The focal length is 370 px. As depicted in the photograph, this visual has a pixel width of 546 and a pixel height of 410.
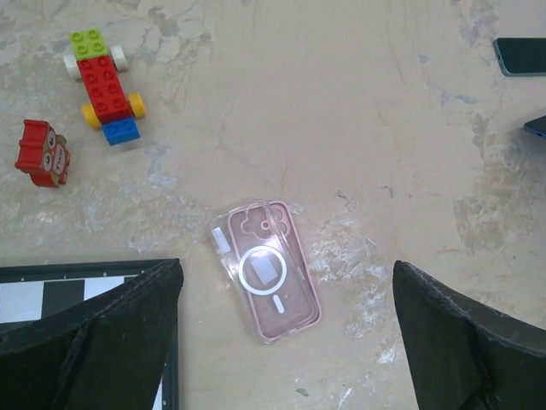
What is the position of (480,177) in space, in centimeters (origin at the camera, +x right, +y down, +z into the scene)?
(30.8, -4.1, 51.6)

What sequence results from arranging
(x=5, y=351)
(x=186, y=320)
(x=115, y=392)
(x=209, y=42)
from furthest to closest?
(x=209, y=42) > (x=186, y=320) > (x=115, y=392) > (x=5, y=351)

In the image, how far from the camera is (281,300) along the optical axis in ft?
1.374

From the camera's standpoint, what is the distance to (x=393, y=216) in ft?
1.560

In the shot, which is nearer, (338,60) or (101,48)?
(101,48)

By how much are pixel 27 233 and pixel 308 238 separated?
0.300m

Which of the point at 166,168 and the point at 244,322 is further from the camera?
the point at 166,168

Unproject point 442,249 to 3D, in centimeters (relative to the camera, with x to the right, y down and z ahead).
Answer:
(23.0, 6.1, 47.6)

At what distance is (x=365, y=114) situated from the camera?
0.507 meters

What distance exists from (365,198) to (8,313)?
0.399 metres

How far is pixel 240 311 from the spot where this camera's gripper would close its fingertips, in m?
0.285

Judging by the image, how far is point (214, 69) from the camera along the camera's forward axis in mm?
483

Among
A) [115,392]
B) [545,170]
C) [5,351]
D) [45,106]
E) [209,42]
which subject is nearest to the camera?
[5,351]

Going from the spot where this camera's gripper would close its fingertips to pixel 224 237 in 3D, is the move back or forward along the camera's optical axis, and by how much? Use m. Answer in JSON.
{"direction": "forward", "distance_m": 0.281}

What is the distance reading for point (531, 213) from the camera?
51.8 cm

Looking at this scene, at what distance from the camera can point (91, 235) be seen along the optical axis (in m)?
0.409

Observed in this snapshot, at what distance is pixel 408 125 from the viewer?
1.691 ft

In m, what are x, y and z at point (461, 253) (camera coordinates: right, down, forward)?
(0.260, 0.066, 0.480)

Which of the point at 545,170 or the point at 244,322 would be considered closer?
the point at 244,322

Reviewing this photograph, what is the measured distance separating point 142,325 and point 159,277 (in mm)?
18

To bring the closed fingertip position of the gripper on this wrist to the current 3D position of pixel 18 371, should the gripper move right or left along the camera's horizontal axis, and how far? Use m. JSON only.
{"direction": "left", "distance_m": 0.050}

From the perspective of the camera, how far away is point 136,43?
0.473m

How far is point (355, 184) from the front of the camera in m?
0.477

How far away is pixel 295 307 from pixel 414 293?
1.043ft

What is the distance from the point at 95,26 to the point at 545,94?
69.2cm

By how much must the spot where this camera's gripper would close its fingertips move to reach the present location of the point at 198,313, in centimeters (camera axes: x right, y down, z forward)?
(-8.6, 9.2, 25.8)

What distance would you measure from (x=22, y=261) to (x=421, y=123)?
1.703 feet
